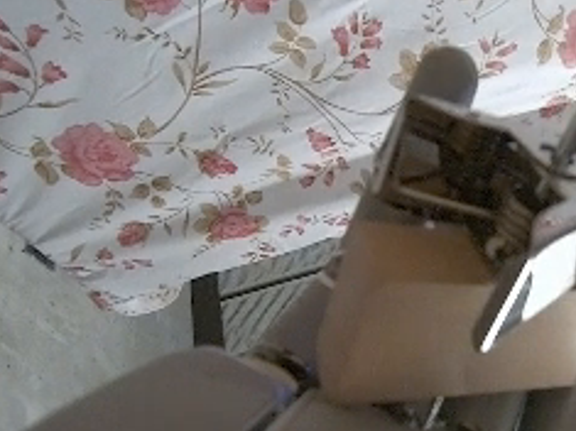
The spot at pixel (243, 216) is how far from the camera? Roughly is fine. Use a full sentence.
The distance from the camera to the spot at pixel (243, 216) comes out to 83cm.
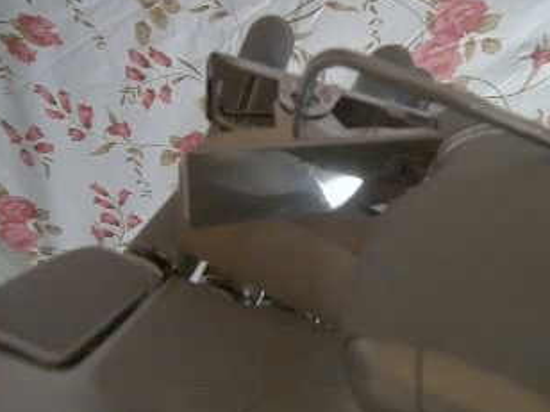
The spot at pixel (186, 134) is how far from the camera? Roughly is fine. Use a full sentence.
The distance from the camera to the spot at pixel (186, 134) comes out to 49cm.
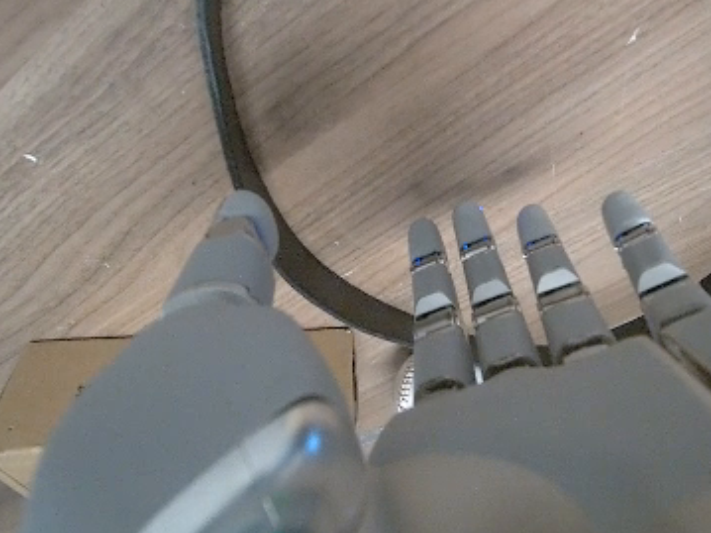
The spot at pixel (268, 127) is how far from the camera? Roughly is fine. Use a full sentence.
The distance from the camera to the spot at pixel (268, 127) comes out to 20cm.
